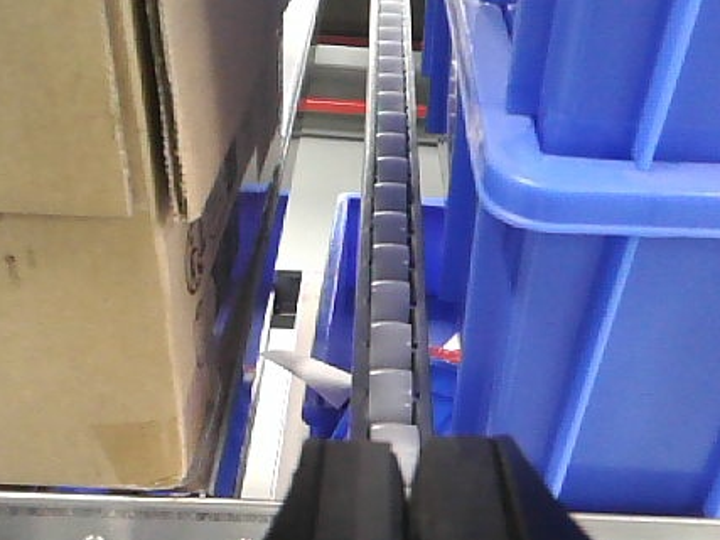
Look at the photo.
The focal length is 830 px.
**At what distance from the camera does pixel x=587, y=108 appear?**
9.4 inches.

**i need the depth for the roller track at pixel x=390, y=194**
22.8 inches.

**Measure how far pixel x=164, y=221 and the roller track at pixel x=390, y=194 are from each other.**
12.8 inches.

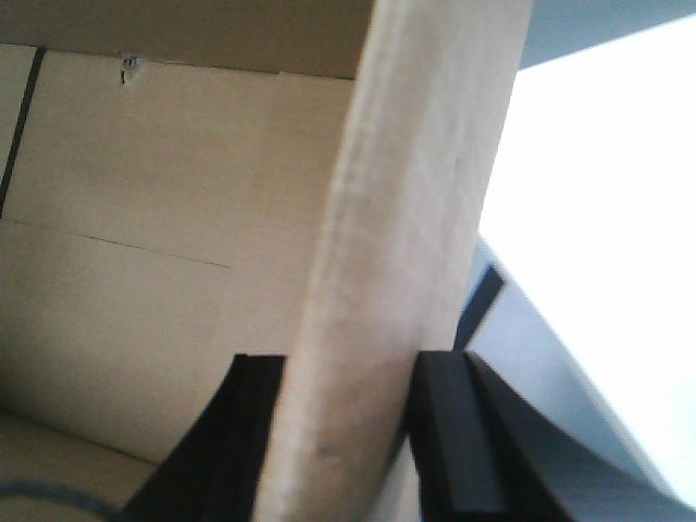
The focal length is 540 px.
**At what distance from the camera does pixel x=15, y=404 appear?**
15.0 inches.

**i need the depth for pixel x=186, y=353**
13.6 inches.

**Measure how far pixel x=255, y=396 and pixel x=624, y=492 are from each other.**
2.3 inches.

